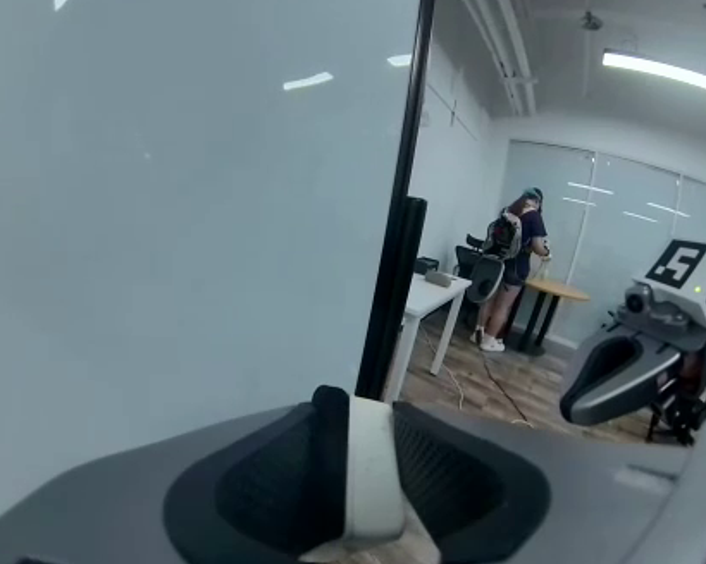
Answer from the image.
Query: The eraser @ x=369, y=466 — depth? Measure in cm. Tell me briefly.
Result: The eraser @ x=369, y=466 sits about 9.0 centimetres away.
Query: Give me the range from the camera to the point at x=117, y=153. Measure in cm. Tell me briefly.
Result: I'd say 6.1 centimetres.
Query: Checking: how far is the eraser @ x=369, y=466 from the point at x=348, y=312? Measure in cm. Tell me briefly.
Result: Just about 11.7 centimetres.
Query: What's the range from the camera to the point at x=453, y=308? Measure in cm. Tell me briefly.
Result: Somewhere near 178.1 centimetres.
